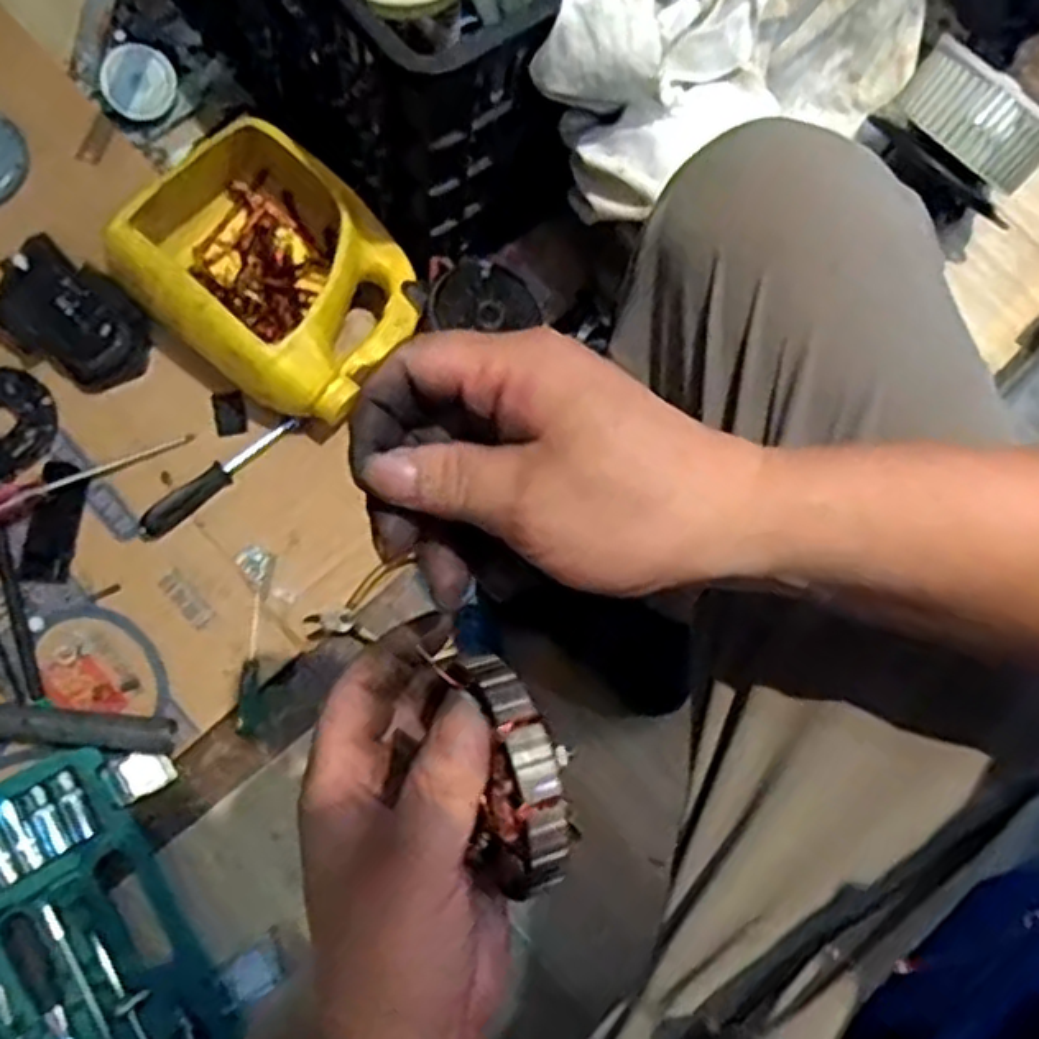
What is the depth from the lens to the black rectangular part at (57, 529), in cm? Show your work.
Opposite edges: (67, 461), (41, 583)
Actual size across the line of sight ≈ 10.1 cm
Apparent size = √((67 - 41)² + (583 - 461)²) = 125 px
Focal length ≈ 970 px
Distance from the camera = focal length × actual size / apparent size = 970 × 10.1 / 125 = 78.4 cm
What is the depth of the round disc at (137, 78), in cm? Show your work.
Opposite edges: (137, 42), (137, 124)
Actual size across the line of sight ≈ 7.4 cm
Apparent size = 124 - 42 = 82 px
Distance from the camera = focal length × actual size / apparent size = 970 × 7.4 / 82 = 87.5 cm
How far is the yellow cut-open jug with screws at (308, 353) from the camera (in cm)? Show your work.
Opposite edges: (162, 176), (380, 362)
Actual size across the line of sight ≈ 23.3 cm
Apparent size = √((380 - 162)² + (362 - 176)²) = 287 px
Distance from the camera = focal length × actual size / apparent size = 970 × 23.3 / 287 = 78.7 cm
